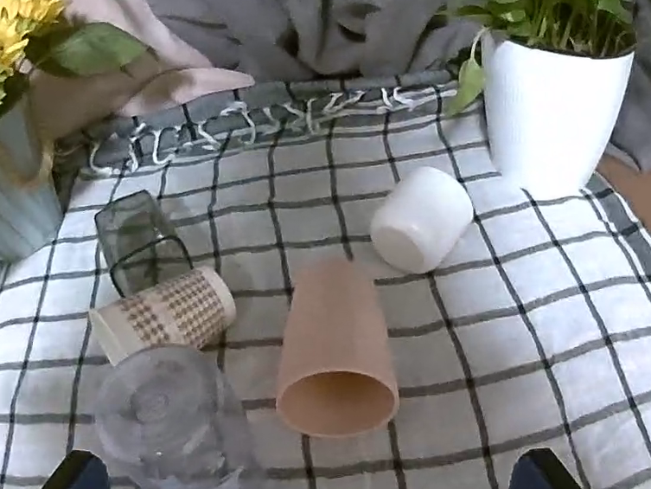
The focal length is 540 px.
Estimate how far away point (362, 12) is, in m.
0.49
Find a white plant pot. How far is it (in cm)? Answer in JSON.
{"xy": [552, 108], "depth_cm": 38.6}
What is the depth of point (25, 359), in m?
0.42
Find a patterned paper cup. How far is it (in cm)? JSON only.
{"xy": [193, 307], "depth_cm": 36.9}
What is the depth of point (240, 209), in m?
0.51
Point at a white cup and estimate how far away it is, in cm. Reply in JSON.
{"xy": [423, 217], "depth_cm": 38.6}
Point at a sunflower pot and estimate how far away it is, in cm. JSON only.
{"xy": [5, 202], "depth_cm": 45.7}
